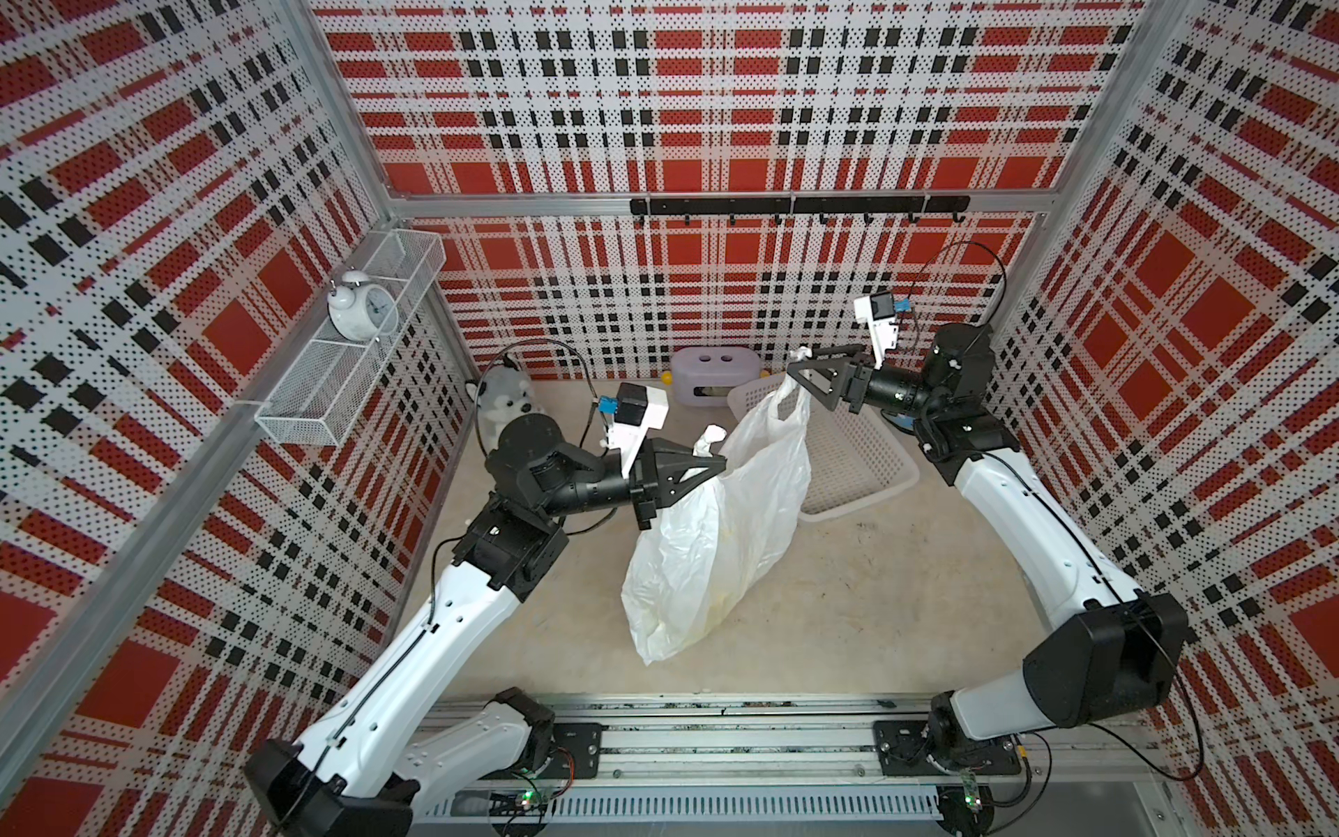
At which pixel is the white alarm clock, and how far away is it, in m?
(362, 310), 0.708 m
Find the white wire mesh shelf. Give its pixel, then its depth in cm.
(316, 402), 69.2 cm
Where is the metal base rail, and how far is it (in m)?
(717, 765), 0.743 m
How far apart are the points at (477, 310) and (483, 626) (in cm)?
83.8
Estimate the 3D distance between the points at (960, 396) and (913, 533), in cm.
48.5
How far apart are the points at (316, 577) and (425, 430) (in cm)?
37.2
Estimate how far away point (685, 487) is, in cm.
55.2
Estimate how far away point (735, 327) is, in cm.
118.4
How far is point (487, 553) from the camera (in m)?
0.483
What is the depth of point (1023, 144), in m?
0.862
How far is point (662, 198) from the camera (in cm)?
91.1
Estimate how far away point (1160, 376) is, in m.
0.740
